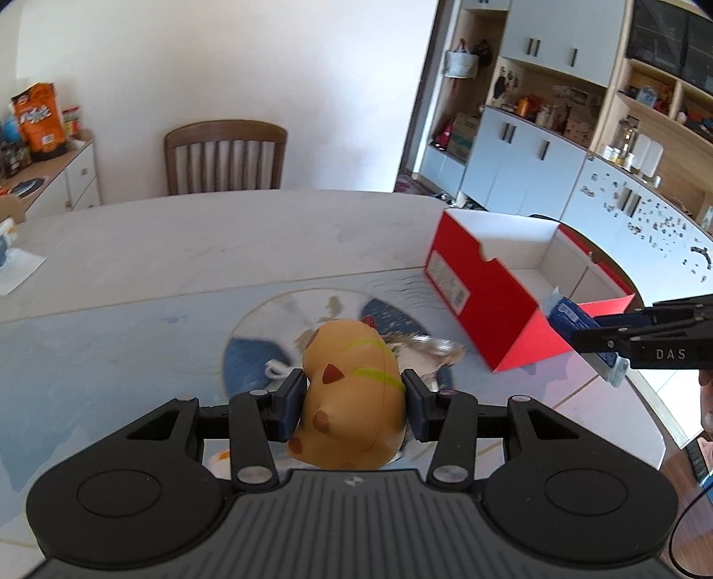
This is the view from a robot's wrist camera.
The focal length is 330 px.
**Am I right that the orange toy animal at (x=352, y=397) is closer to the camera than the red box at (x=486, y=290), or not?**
Yes

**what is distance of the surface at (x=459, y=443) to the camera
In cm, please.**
7.1

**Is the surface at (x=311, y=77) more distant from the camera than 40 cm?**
Yes

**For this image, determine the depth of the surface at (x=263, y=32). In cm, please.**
85.8

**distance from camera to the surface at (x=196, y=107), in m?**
0.951

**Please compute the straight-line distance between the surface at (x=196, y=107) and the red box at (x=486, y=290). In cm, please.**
113.3

